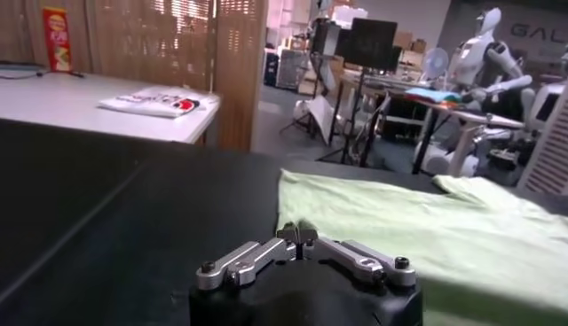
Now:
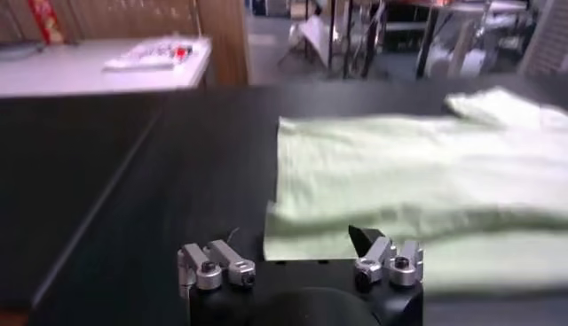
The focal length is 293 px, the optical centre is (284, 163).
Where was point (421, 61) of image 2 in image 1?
[418, 156]
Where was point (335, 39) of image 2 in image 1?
[338, 120]
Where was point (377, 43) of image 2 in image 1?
[376, 131]
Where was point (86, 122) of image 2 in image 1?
[50, 163]
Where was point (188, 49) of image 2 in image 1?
[195, 103]
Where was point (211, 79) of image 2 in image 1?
[213, 137]
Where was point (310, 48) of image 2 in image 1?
[313, 123]
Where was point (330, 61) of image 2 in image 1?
[331, 139]
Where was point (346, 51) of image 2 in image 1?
[349, 134]
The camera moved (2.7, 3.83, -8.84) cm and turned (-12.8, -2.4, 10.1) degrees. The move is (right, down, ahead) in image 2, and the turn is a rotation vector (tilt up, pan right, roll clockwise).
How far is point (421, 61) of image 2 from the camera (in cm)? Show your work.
Match in image 1: (418, 156)
Lens distortion: small
With the camera's turn undone = (418, 156) rotated by (12.8, 2.4, -10.1) degrees = (429, 62)
Parallax in x = 429 - 421 = 8 px, too small to triangulate
Depth by eye ≈ 238.8 cm
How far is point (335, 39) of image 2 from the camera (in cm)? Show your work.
Match in image 1: (338, 120)
Lens distortion: small
With the camera's turn undone = (338, 120) rotated by (12.8, 2.4, -10.1) degrees = (340, 38)
Parallax in x = 340 - 335 = 5 px, too small to triangulate
Depth by eye ≈ 345.9 cm
